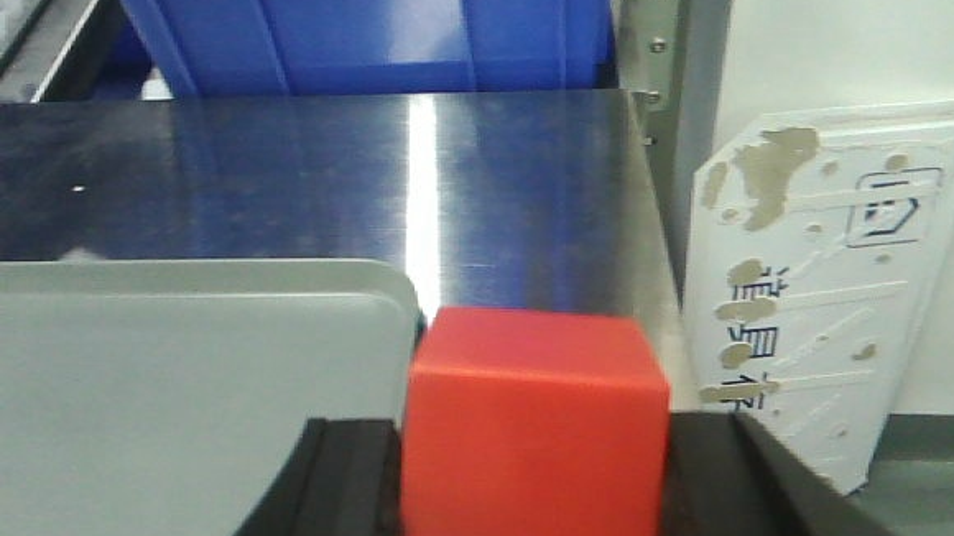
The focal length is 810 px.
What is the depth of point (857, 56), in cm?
79.6
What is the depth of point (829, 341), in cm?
100.5
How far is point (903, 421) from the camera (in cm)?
117.5
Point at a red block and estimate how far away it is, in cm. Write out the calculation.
Pixel: (538, 410)
Edge pixels: (402, 453), (661, 475)
Size in pixels = √((661 - 402)² + (475 - 453)²) = 260 px
True size ≈ 3.2 cm
Distance from the camera = focal length · true size / size in pixels = 810 · 3.2 / 260 = 10.0 cm
